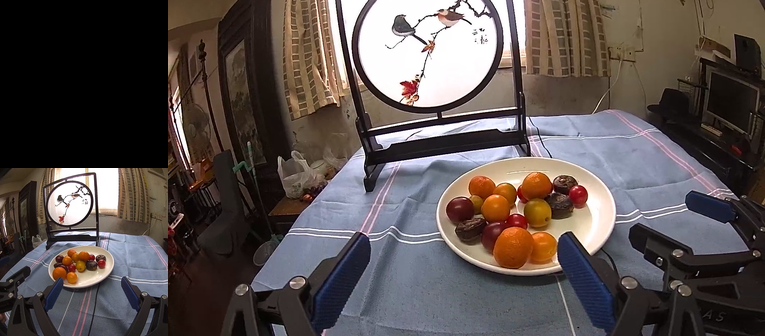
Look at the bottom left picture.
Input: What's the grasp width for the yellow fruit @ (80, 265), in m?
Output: roughly 0.036m
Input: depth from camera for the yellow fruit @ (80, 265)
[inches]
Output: roughly 10.7in
